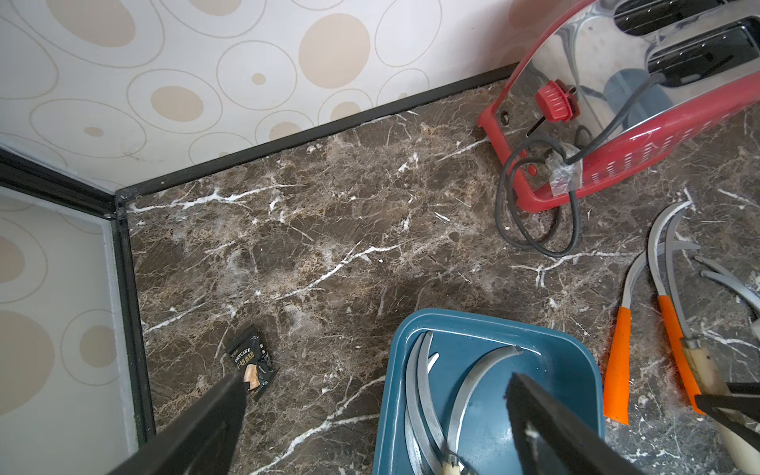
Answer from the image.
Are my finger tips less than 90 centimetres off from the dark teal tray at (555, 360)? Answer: Yes.
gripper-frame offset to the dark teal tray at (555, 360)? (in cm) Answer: 24.0 centimetres right, 21.1 centimetres down, 18.6 centimetres forward.
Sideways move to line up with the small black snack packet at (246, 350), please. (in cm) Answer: 17.5 centimetres left.
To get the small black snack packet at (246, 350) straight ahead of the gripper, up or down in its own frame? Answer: Down.
